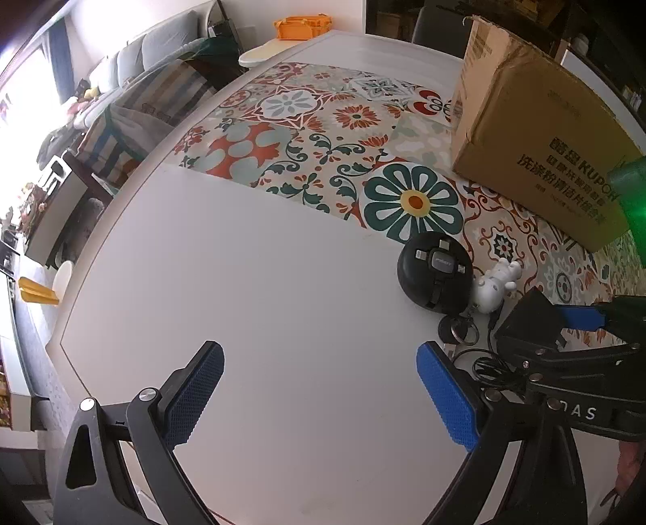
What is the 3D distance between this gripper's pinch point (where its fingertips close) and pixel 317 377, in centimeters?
3.8

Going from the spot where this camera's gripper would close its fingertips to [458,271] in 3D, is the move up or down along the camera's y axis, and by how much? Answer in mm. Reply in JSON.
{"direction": "up", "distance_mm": 36}

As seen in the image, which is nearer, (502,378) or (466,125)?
(502,378)

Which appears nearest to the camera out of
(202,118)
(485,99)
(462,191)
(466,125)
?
(485,99)

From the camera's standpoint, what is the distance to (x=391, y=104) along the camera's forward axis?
252 millimetres

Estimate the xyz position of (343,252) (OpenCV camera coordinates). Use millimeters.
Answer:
(17, -16, 181)

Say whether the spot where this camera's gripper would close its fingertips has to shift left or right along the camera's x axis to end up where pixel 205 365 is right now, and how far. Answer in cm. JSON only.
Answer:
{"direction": "left", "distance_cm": 4.7}

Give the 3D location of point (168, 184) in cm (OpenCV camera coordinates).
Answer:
(-16.6, -9.8, 22.1)

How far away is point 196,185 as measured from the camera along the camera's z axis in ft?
0.709

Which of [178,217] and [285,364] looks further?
[178,217]

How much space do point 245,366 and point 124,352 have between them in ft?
0.399

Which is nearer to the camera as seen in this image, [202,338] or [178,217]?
[202,338]

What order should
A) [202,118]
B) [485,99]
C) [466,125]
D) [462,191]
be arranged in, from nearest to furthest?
[485,99], [466,125], [462,191], [202,118]

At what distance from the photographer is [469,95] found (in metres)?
0.156

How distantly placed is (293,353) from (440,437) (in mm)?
121

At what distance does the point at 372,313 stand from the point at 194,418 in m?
0.126

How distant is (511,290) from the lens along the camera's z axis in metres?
0.142

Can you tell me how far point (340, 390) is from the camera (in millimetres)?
148

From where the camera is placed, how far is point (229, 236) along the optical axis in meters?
0.192

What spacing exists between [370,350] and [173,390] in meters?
0.121

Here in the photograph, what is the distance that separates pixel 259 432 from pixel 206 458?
0.169 ft

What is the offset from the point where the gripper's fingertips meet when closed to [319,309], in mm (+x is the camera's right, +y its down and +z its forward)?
(0, -11, 37)

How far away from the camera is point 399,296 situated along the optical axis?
0.167 meters

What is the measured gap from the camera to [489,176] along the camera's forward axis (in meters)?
0.180

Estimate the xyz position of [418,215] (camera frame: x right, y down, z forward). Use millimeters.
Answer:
(81, -49, 189)

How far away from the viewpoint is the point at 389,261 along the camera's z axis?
177 mm

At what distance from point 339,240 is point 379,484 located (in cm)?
18.2
